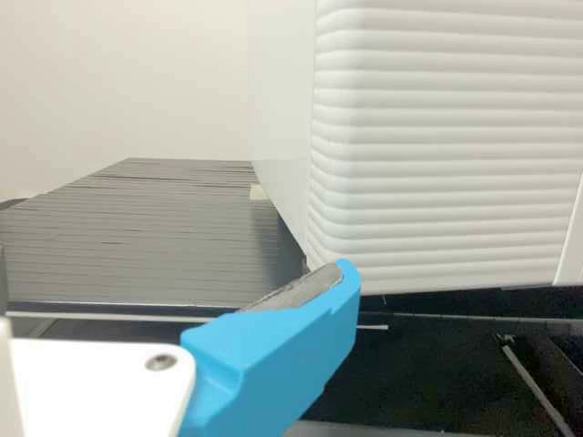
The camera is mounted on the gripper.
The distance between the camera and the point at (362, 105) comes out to 18 centimetres.
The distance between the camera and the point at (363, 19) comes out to 17 centimetres.
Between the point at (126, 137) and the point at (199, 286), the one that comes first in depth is the point at (199, 286).
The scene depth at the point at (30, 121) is 101 centimetres.
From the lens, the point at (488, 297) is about 30 centimetres away.
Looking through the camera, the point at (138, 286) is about 31 centimetres away.
